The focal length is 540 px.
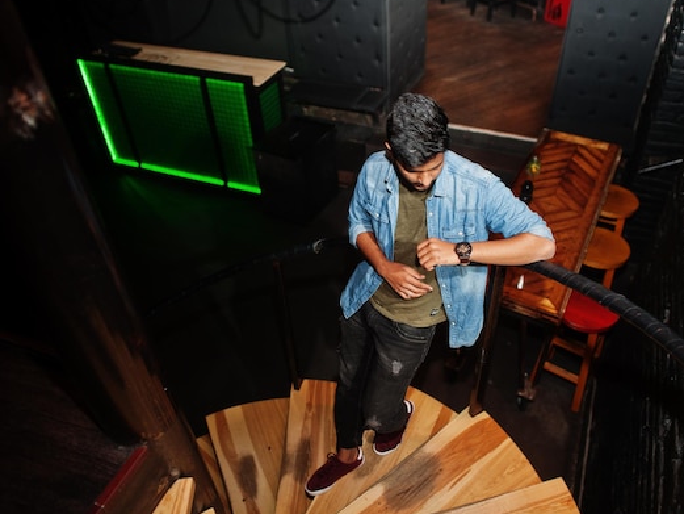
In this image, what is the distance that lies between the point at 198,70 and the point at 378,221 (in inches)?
185

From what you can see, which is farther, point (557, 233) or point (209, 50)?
point (209, 50)

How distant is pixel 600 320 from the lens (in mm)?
3595

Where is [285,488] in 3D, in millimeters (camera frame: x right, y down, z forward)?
(-273, 1129, 2650)

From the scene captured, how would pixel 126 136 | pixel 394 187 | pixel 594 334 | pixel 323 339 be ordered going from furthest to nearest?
pixel 126 136, pixel 323 339, pixel 594 334, pixel 394 187

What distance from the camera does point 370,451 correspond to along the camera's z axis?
2653 mm

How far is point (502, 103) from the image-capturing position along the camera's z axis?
22.7 ft

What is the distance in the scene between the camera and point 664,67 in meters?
4.75

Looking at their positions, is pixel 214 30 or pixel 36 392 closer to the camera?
pixel 36 392

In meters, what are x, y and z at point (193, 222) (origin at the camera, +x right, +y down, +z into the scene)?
(-1.76, -0.41, 6.49)

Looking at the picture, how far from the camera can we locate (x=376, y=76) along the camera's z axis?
667 centimetres

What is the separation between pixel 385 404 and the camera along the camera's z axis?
94.2 inches

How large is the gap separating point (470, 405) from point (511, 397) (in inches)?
80.2

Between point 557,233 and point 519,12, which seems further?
point 519,12

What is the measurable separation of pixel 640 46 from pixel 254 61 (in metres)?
4.28

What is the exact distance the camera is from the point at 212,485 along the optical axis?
1977 mm

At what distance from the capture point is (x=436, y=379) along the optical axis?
174 inches

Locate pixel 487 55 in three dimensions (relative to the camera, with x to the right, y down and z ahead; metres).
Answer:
(2.23, -3.07, 8.10)

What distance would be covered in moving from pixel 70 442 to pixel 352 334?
3.79 feet

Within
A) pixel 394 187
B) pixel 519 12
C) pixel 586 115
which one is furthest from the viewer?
pixel 519 12

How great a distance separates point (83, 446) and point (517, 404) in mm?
3455

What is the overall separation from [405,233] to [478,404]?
940mm

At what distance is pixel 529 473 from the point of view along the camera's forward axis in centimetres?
231
